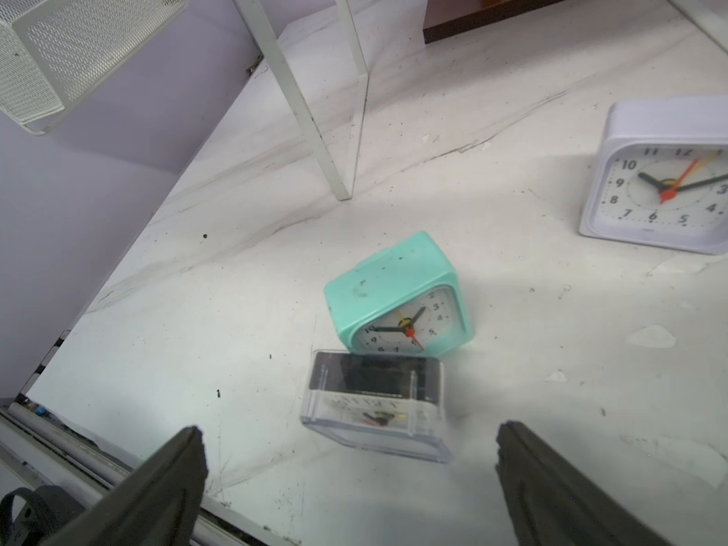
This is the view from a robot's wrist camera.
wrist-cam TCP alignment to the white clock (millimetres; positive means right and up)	+144, +69
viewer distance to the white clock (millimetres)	128
